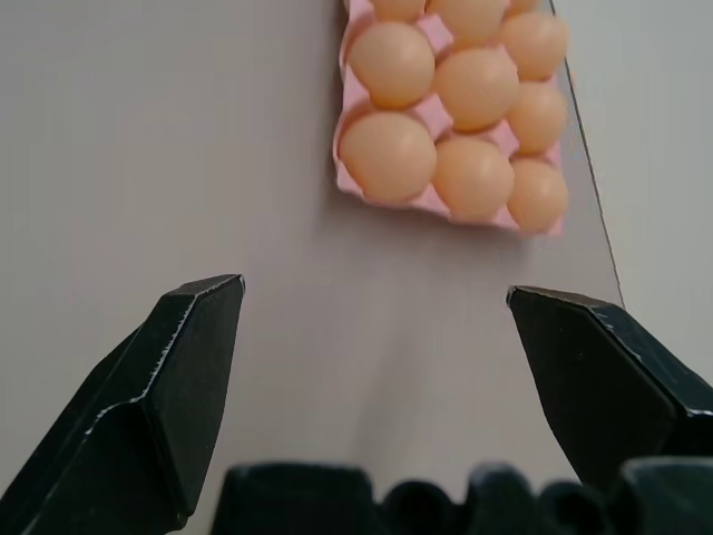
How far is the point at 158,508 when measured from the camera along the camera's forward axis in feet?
0.21

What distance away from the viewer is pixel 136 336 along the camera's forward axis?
0.217 ft

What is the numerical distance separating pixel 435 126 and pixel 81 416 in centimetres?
19.6

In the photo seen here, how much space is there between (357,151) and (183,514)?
0.529 ft

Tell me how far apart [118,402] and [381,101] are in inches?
7.19

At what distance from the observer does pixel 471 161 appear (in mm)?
205

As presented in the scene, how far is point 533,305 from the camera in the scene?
0.305 feet

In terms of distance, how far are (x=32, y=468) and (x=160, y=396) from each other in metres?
0.01

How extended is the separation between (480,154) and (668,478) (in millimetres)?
175

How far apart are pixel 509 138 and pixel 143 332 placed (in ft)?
0.68

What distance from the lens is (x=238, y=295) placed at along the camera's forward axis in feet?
0.33

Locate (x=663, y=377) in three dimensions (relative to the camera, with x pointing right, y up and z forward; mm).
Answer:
(43, -15, 60)

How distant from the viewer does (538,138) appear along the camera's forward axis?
22.8cm

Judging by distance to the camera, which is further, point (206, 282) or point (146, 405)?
point (206, 282)

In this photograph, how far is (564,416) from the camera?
7.9 cm

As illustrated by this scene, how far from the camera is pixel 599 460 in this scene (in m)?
0.07

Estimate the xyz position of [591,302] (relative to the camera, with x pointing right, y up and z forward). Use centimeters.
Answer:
(4.2, -0.6, 7.7)

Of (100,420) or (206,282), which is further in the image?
(206,282)

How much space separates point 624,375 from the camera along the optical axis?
0.06 meters

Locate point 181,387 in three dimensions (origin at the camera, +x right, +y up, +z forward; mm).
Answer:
(-25, -18, 65)
